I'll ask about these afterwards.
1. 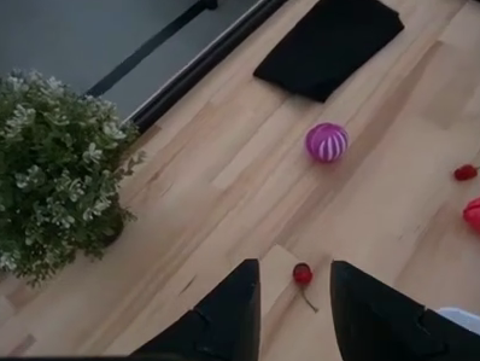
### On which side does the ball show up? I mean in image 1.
right

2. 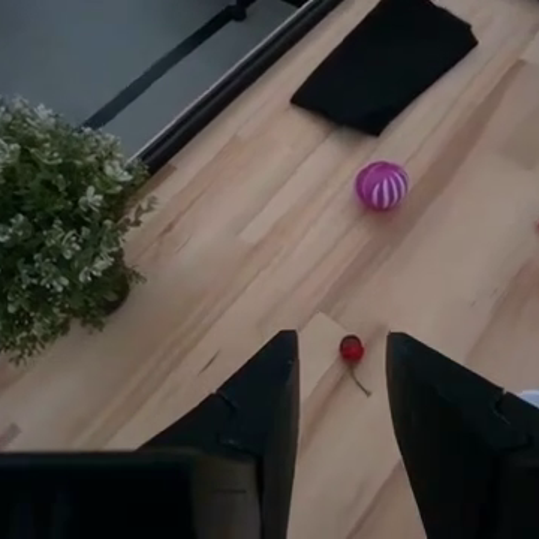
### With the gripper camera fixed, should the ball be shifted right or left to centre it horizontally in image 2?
left

